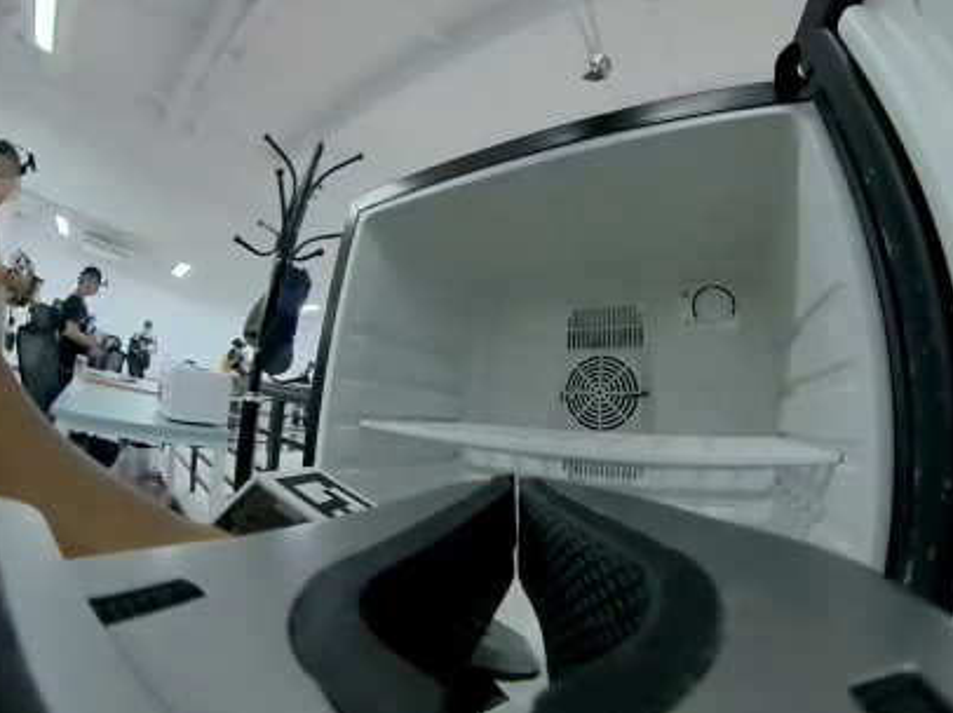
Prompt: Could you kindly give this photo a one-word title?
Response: Refrigerator

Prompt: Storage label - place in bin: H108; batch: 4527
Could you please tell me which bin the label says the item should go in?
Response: Bin H108

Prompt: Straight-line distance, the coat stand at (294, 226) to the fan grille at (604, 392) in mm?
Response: 1071 millimetres

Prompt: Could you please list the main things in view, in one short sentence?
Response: An open, empty fridge-like compartment with a shelf, a black coat stand with a cap on it, white tables, several people and a gripper are in view.

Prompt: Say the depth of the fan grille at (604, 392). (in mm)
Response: 391 millimetres

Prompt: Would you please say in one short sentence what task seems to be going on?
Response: A gripper is being held in front of an open fridge-like compartment, perhaps to put something in or take something out.

